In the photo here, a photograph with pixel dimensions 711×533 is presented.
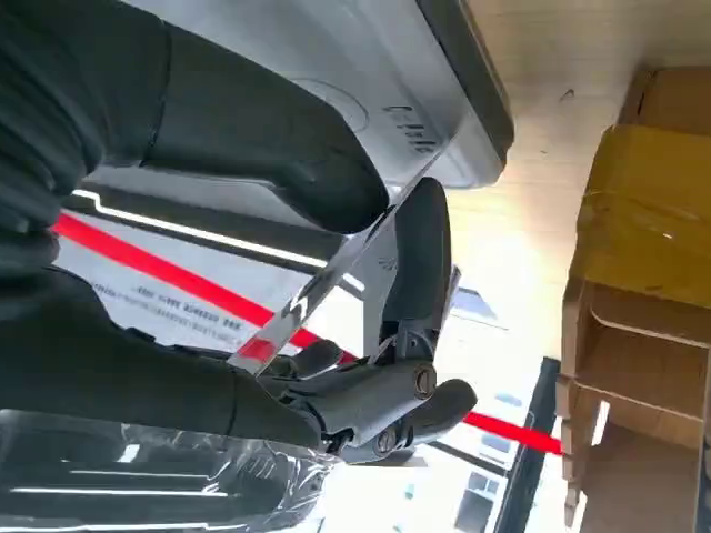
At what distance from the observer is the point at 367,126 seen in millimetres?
146

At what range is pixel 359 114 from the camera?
0.465 ft

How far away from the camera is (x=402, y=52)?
0.115 m

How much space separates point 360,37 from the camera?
0.113m

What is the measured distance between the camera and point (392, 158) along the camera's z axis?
15.8 cm

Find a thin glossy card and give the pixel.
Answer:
(339, 272)

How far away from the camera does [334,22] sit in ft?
0.366

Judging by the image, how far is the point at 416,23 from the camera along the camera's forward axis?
110 mm
